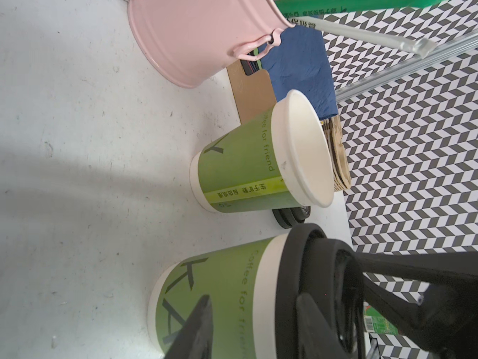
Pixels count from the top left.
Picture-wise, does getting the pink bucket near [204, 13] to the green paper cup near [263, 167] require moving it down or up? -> Down.
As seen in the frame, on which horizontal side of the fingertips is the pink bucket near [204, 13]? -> Left.
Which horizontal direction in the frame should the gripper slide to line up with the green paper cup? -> Right.
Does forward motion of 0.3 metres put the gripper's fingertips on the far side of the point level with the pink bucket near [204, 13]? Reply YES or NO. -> YES.
